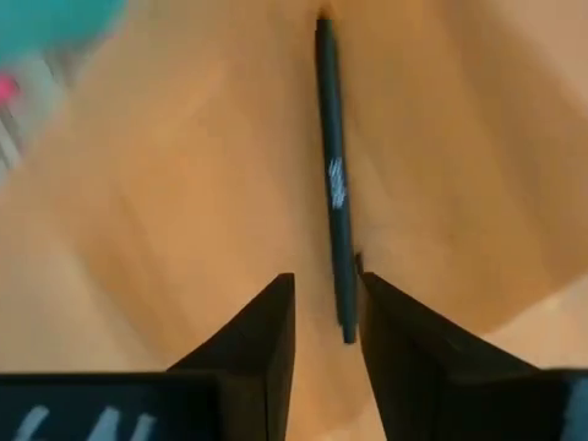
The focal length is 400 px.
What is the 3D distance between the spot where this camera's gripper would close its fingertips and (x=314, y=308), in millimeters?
93

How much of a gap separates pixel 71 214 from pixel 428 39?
0.206 meters

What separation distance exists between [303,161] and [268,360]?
0.135 metres

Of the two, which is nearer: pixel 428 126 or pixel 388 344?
pixel 388 344

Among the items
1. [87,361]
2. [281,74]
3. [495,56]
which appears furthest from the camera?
[87,361]

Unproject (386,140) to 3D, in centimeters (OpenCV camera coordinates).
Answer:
(4.1, -3.5, 17.5)

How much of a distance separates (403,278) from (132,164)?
15.0cm

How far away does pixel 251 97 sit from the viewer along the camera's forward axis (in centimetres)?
18.7

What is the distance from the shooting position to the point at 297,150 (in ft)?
0.611

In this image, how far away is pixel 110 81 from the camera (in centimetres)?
20.4

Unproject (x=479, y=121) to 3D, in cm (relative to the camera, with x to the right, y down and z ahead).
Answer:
(7.7, -4.1, 16.5)

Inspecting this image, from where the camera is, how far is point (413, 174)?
0.175 m

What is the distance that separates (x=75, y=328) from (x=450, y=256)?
219mm

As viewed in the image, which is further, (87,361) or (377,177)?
(87,361)

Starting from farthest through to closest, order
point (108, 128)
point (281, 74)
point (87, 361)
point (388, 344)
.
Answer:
point (87, 361), point (108, 128), point (281, 74), point (388, 344)

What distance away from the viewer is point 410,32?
0.540 feet

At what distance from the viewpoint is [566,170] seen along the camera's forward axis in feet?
0.526

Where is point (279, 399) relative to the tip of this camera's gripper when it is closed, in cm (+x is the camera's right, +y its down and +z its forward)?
(-1.3, 1.5, -3.6)

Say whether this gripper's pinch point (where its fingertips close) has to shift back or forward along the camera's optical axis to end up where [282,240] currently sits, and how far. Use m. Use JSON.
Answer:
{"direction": "forward", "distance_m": 0.087}

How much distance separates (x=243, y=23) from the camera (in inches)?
7.19

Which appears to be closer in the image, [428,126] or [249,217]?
[428,126]

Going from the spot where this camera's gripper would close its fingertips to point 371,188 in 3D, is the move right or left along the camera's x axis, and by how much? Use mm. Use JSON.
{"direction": "right", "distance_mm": 25}

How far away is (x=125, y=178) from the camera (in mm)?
212

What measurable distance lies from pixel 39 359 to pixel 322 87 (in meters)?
0.243

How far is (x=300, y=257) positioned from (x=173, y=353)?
97mm

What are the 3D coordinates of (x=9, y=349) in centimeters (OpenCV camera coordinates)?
(-18.7, 8.5, 25.7)

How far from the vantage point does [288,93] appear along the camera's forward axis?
18.2cm
